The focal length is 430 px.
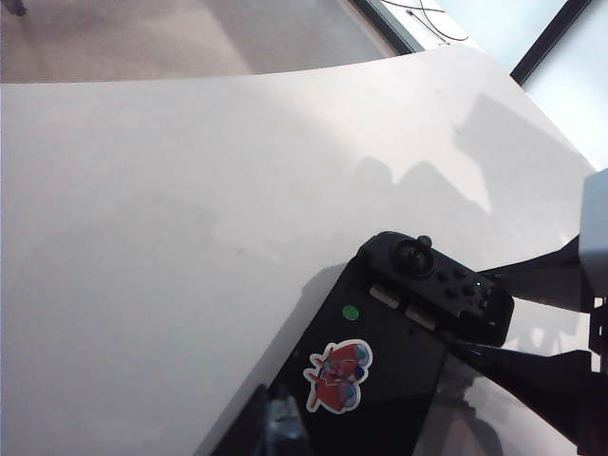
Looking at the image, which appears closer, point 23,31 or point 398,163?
point 398,163

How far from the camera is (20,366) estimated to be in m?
0.217

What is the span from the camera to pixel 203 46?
155.1 centimetres

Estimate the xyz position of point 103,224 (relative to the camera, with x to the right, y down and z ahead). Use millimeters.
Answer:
(-132, -3, 274)

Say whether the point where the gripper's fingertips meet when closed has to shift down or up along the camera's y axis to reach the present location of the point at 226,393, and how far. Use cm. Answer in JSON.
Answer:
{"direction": "down", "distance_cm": 5.4}

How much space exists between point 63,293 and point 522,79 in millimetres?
1518

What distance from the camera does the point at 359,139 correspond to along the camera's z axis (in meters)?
0.399

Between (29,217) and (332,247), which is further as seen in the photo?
(332,247)

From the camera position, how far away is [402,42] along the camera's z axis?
1.879m

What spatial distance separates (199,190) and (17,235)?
4.41 inches

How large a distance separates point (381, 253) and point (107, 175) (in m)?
0.192

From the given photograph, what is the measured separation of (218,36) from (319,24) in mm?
498

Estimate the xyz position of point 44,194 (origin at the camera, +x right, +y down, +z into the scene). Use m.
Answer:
(-0.168, -0.022, 0.272)

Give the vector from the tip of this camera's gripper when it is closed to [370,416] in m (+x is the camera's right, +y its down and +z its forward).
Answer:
(0.040, 0.061, 0.133)

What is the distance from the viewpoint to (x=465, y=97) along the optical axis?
0.496 m

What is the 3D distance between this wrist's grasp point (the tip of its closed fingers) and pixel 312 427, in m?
0.139

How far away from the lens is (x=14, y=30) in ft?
4.325

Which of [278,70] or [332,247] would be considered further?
[278,70]

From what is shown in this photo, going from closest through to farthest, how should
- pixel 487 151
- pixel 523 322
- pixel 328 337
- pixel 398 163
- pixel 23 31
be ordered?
pixel 328 337 < pixel 523 322 < pixel 398 163 < pixel 487 151 < pixel 23 31

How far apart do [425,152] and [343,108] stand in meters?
0.090

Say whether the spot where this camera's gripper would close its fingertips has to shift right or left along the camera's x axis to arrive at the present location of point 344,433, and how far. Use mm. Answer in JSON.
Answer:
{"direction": "right", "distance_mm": 26}

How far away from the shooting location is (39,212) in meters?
0.265

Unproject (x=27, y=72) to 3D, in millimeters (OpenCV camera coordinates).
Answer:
(-821, -451, 1244)

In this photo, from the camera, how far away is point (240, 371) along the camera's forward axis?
0.819 ft

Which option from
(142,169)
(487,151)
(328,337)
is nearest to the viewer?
(328,337)

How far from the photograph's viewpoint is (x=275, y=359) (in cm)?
25.9

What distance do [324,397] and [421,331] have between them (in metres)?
0.077
